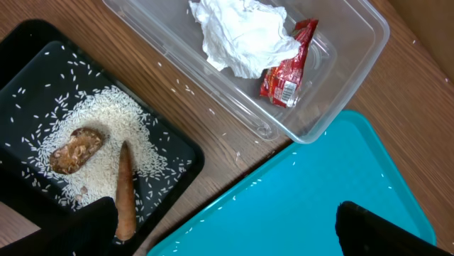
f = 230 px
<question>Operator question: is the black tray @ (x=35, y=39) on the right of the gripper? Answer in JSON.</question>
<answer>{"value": false}</answer>
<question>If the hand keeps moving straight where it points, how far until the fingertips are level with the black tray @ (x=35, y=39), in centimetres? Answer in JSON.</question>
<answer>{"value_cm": 23.7}</answer>
